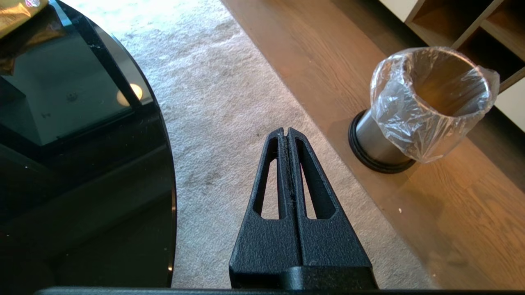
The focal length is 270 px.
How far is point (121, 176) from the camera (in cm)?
31.6
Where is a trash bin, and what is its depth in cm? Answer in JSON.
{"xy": [426, 106], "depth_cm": 54.7}
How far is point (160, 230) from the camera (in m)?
0.295
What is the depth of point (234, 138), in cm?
83.6
